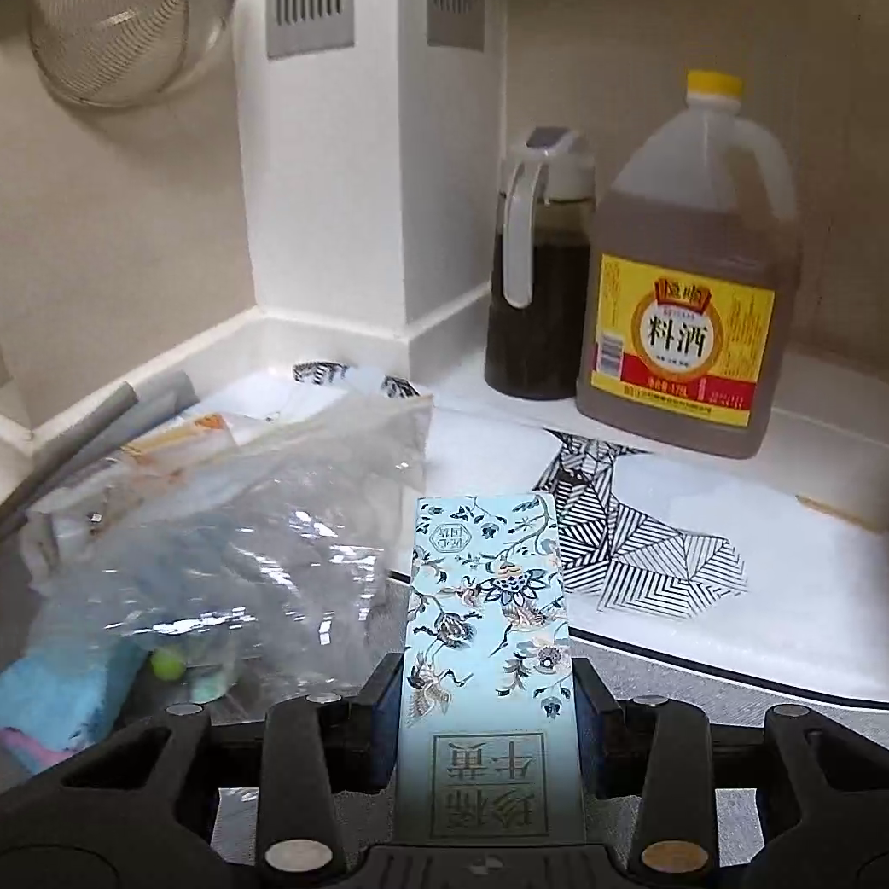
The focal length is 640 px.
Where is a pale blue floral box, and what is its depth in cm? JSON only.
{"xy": [487, 735], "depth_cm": 11.3}
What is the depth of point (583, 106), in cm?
41.6
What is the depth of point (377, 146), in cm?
36.1
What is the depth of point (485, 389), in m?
0.484
